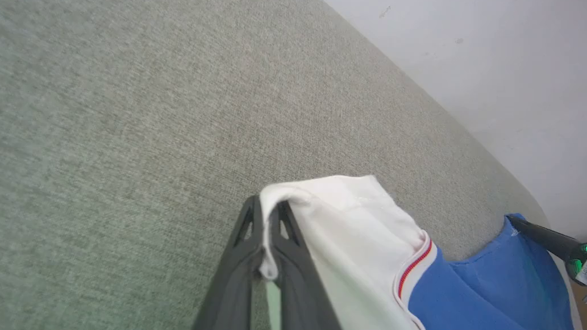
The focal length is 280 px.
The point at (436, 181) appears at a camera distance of eleven inches.
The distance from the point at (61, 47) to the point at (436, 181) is eleven inches.
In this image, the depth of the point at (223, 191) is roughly five inches.
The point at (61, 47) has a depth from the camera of five inches.
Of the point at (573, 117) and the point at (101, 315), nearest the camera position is the point at (101, 315).
